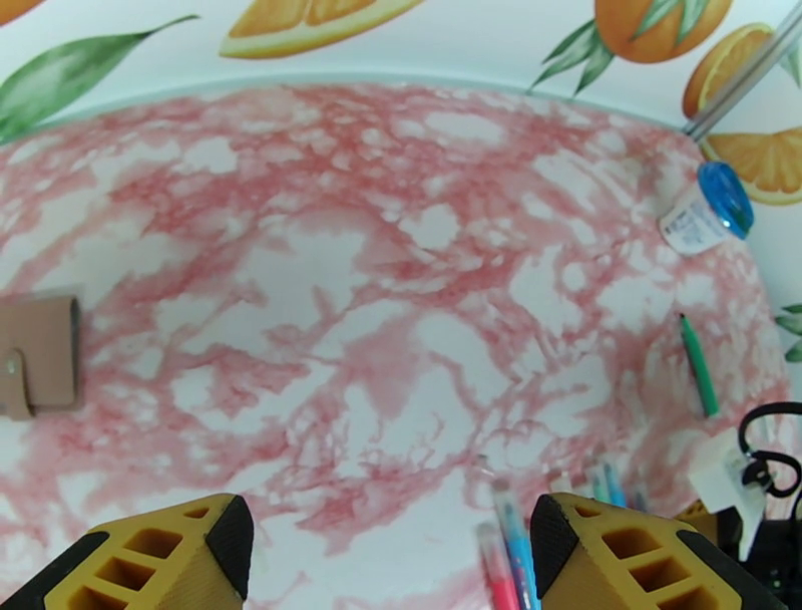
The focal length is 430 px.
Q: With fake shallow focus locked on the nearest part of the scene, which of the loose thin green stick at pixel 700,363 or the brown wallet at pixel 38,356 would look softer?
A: the loose thin green stick
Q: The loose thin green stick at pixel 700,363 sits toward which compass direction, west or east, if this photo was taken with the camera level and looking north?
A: east
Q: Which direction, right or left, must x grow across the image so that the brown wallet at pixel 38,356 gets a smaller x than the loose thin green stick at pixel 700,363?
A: right
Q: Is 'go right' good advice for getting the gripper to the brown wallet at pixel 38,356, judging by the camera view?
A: no
